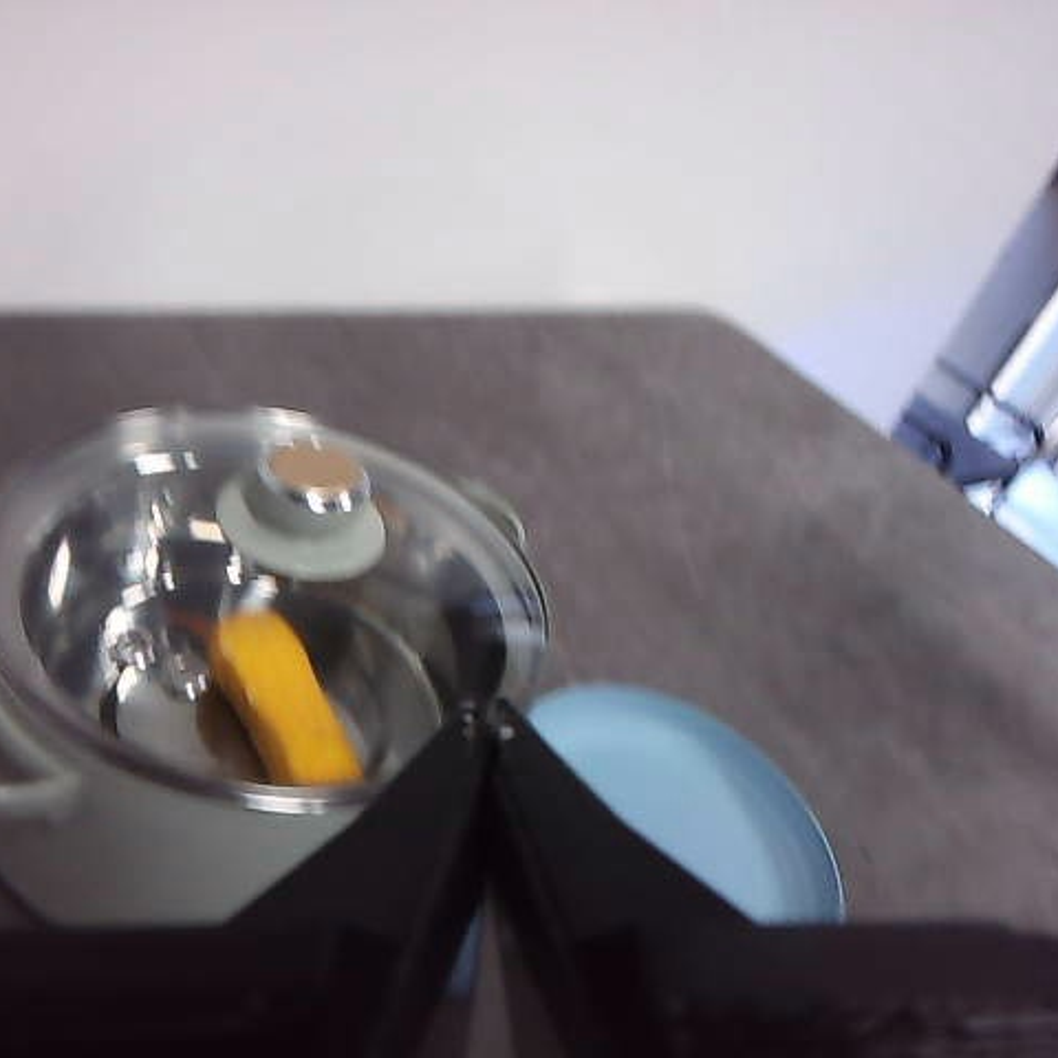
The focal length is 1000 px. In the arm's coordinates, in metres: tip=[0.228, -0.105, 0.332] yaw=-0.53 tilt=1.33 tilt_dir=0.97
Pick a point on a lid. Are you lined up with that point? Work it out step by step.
Lid: at (184, 519)
Spot straight below the gripper: below the picture
Error right in the picture ≈ -0.093 m
Error up in the picture ≈ 0.315 m
Picture right, in the arm's axes = (cos(yaw), sin(yaw)) = (cos(-0.53), sin(-0.53)) = (0.863, -0.506)
Picture up, in the arm's axes = (-sin(yaw), cos(yaw)) = (0.506, 0.863)
Move = error right · picture right + error up · picture up = -0.093 · (0.863, -0.506) + 0.315 · (0.506, 0.863) = (0.079, 0.319) m
Goal = tip + move = (0.228, -0.105) + (0.079, 0.319) = (0.307, 0.214) m
Distance to move = √(0.079² + 0.319²) = 0.329 m
Lined up (within 0.02 m)? 0.329 ≥ 0.02, so no
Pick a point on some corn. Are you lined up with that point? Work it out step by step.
Corn: at (261, 666)
Spot straight below the gripper: below the picture
Error right in the picture ≈ -0.039 m
Error up in the picture ≈ 0.255 m
Picture right, in the arm's axes = (cos(yaw), sin(yaw)) = (cos(-0.53), sin(-0.53)) = (0.863, -0.506)
Picture up, in the arm's axes = (-sin(yaw), cos(yaw)) = (0.506, 0.863)
Move = error right · picture right + error up · picture up = -0.039 · (0.863, -0.506) + 0.255 · (0.506, 0.863) = (0.095, 0.240) m
Goal = tip + move = (0.228, -0.105) + (0.095, 0.240) = (0.323, 0.135) m
Distance to move = √(0.095² + 0.240²) = 0.258 m
Lined up (within 0.02 m)? 0.258 ≥ 0.02, so no
